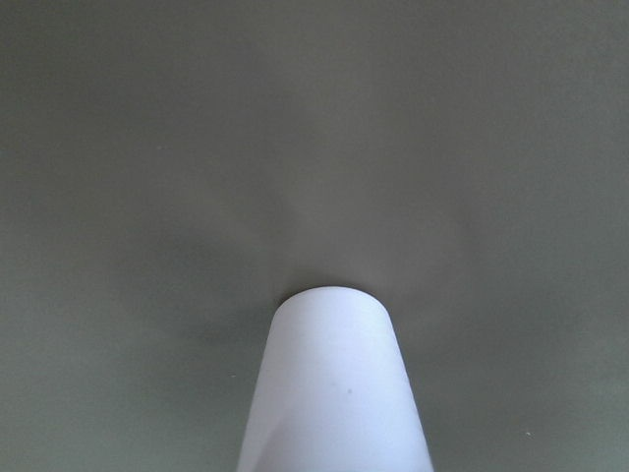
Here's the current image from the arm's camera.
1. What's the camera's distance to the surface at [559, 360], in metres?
0.261 metres
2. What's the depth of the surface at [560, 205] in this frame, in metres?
0.180 metres
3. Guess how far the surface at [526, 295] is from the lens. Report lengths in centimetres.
22.0 centimetres
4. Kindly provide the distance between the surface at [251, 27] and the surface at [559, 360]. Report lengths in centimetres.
24.3 centimetres
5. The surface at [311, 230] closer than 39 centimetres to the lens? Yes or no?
yes
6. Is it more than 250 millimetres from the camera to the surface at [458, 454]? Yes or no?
yes
